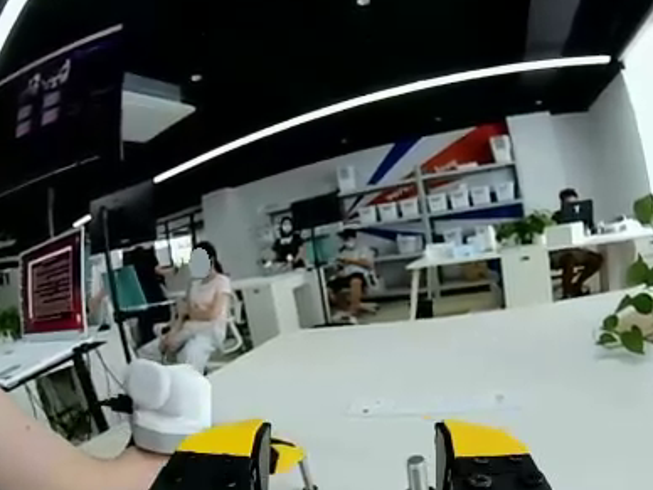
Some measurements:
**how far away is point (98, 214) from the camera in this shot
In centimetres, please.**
189.6

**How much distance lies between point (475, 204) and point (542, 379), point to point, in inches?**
199.5

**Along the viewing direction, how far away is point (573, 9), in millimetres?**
2448

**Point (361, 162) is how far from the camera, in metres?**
5.705

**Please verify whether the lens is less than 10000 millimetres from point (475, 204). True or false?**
True

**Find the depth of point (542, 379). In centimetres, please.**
47.5

